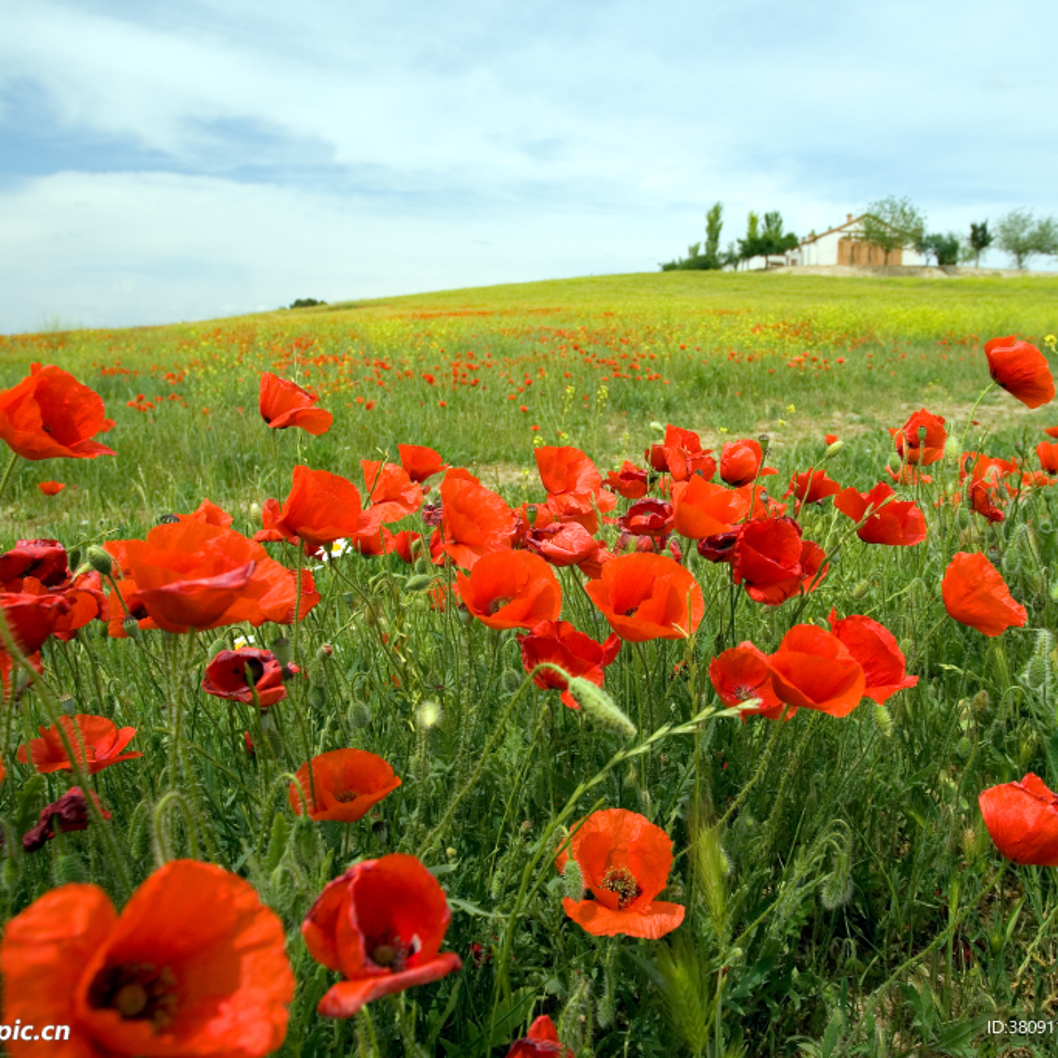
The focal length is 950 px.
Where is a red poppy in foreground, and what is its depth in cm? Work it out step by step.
Position in the image: (380, 933)
Edges: (321, 1013), (423, 866)
Span in pixels = sqrt((423 - 321)^2 + (1013 - 866)^2) = 179 px
Real span ≈ 6.6 cm
Distance from the camera = focal length * real span / span in pixels = 950 * 6.6 / 179 = 35.0 cm
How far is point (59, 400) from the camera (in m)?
0.566
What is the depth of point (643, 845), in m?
0.499
